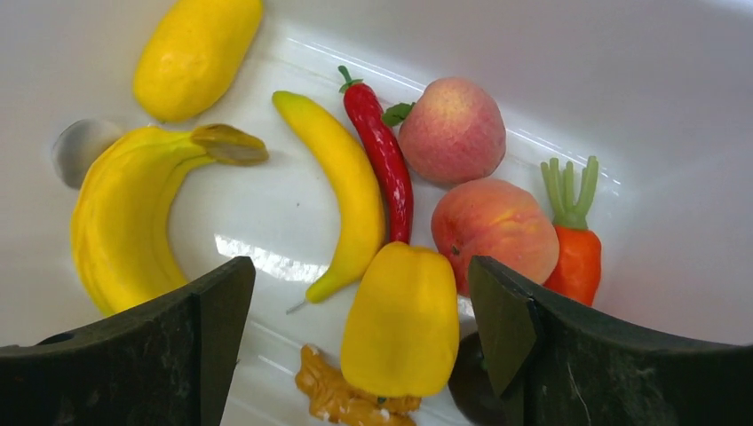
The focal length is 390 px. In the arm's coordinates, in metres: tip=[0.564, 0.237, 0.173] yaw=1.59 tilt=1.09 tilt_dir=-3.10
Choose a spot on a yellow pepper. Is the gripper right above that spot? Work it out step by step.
Yellow pepper: at (404, 319)
Going straight down, the gripper lands at: (372, 275)
Offset right in the picture: about 0.018 m
Offset up in the picture: about -0.025 m
Picture right, in the arm's axes = (cos(yaw), sin(yaw)) = (cos(1.59), sin(1.59)) = (-0.019, 1.000)
Picture up, in the arm's axes = (-sin(yaw), cos(yaw)) = (-1.000, -0.019)
Move = offset right * picture right + offset up * picture up = 0.018 * (-0.019, 1.000) + (-0.025) * (-1.000, -0.019) = (0.025, 0.018) m
New position = tip + move = (0.564, 0.237) + (0.025, 0.018) = (0.589, 0.255) m
Distance to move = sqrt(0.025^2 + 0.018^2) = 0.031 m
Lined up (within 0.02 m)? 0.031 >= 0.02, so no
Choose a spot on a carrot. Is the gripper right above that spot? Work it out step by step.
Carrot: at (577, 253)
Going straight down, the gripper lands at: (372, 275)
Offset right in the picture: about 0.131 m
Offset up in the picture: about 0.013 m
Picture right, in the arm's axes = (cos(yaw), sin(yaw)) = (cos(1.59), sin(1.59)) = (-0.019, 1.000)
Picture up, in the arm's axes = (-sin(yaw), cos(yaw)) = (-1.000, -0.019)
Move = offset right * picture right + offset up * picture up = 0.131 * (-0.019, 1.000) + 0.013 * (-1.000, -0.019) = (-0.015, 0.131) m
New position = tip + move = (0.564, 0.237) + (-0.015, 0.131) = (0.549, 0.368) m
Distance to move = sqrt((-0.015)^2 + 0.131^2) = 0.132 m
Lined up (within 0.02 m)? 0.132 >= 0.02, so no
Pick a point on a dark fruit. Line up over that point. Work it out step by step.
Dark fruit: at (474, 390)
Going straight down, the gripper lands at: (372, 275)
Offset right in the picture: about 0.058 m
Offset up in the picture: about -0.066 m
Picture right, in the arm's axes = (cos(yaw), sin(yaw)) = (cos(1.59), sin(1.59)) = (-0.019, 1.000)
Picture up, in the arm's axes = (-sin(yaw), cos(yaw)) = (-1.000, -0.019)
Move = offset right * picture right + offset up * picture up = 0.058 * (-0.019, 1.000) + (-0.066) * (-1.000, -0.019) = (0.065, 0.059) m
New position = tip + move = (0.564, 0.237) + (0.065, 0.059) = (0.629, 0.296) m
Distance to move = sqrt(0.065^2 + 0.059^2) = 0.088 m
Already lined up (within 0.02 m)? 0.088 >= 0.02, so no
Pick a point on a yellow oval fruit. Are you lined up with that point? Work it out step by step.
Yellow oval fruit: at (197, 53)
Going straight down, the gripper lands at: (372, 275)
Offset right in the picture: about -0.122 m
Offset up in the picture: about 0.155 m
Picture right, in the arm's axes = (cos(yaw), sin(yaw)) = (cos(1.59), sin(1.59)) = (-0.019, 1.000)
Picture up, in the arm's axes = (-sin(yaw), cos(yaw)) = (-1.000, -0.019)
Move = offset right * picture right + offset up * picture up = -0.122 * (-0.019, 1.000) + 0.155 * (-1.000, -0.019) = (-0.153, -0.125) m
New position = tip + move = (0.564, 0.237) + (-0.153, -0.125) = (0.411, 0.112) m
Distance to move = sqrt((-0.153)^2 + (-0.125)^2) = 0.198 m
Lined up (within 0.02 m)? 0.198 >= 0.02, so no
